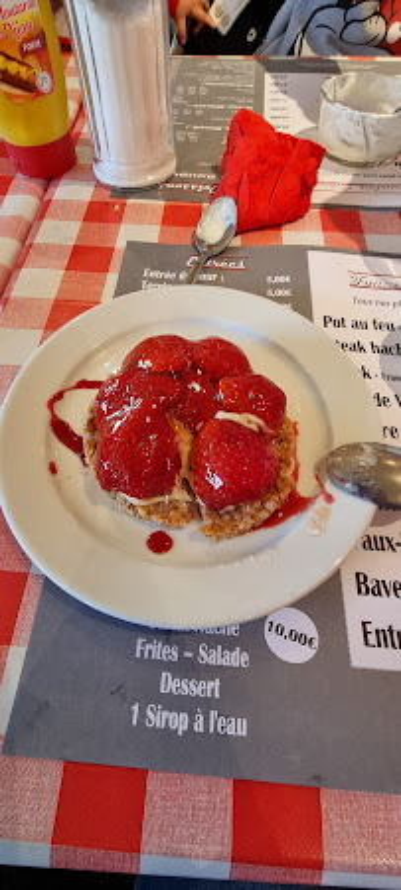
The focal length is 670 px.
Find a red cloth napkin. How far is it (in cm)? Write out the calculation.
Position in the image: (267, 172)
Opposite edges: (247, 109), (281, 223)
Apparent size = √((281 - 247)² + (223 - 109)²) = 119 px
True size ≈ 8.7 cm
Depth = focal length × true size / apparent size = 670 × 8.7 / 119 = 49.0 cm
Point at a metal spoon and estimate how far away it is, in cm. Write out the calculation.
Position in the image: (214, 231)
Opposite edges: (190, 283), (230, 198)
Apparent size = √((230 - 190)² + (283 - 198)²) = 94 px
True size ≈ 6.6 cm
Depth = focal length × true size / apparent size = 670 × 6.6 / 94 = 47.0 cm
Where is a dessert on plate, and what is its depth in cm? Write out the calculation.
Position in the image: (192, 437)
Opposite edges: (103, 383), (287, 494)
Apparent size = √((287 - 103)² + (494 - 383)²) = 215 px
True size ≈ 10.6 cm
Depth = focal length × true size / apparent size = 670 × 10.6 / 215 = 33.0 cm
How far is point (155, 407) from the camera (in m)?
0.331
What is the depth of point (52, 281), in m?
0.453
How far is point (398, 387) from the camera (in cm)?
39.4
